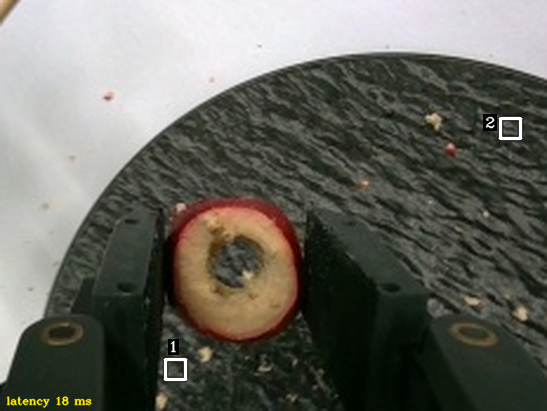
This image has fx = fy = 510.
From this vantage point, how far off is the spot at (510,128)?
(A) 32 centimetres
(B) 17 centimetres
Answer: (B)
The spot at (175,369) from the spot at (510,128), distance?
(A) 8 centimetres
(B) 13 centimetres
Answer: (B)
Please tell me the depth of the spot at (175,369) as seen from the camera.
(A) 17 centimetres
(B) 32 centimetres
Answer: (A)
